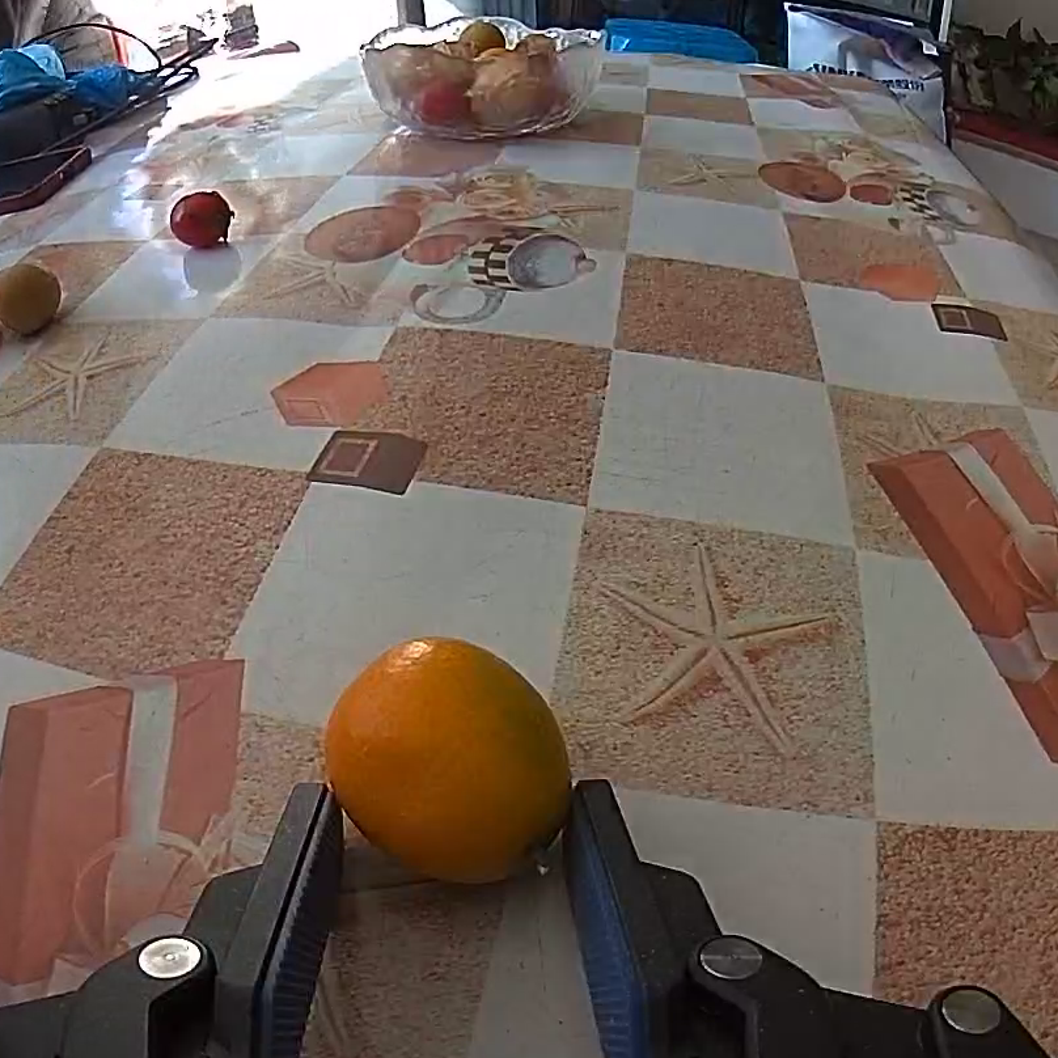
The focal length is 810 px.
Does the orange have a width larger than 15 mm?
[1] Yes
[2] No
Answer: 1
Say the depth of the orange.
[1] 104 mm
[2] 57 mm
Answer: 1
